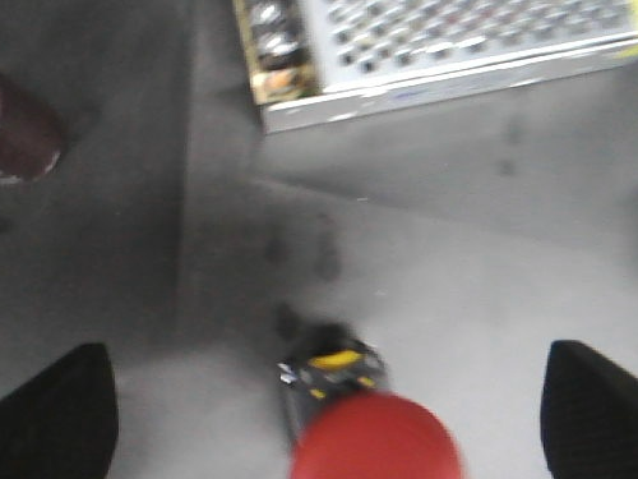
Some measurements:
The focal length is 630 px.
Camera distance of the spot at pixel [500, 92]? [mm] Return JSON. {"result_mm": 220}
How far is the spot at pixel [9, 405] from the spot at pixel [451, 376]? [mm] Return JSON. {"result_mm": 154}
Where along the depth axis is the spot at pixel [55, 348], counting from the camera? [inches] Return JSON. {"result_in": 8}
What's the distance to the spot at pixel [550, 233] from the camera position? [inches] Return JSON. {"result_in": 9}
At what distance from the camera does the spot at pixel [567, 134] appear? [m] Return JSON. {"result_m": 0.22}
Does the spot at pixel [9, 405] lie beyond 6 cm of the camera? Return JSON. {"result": true}
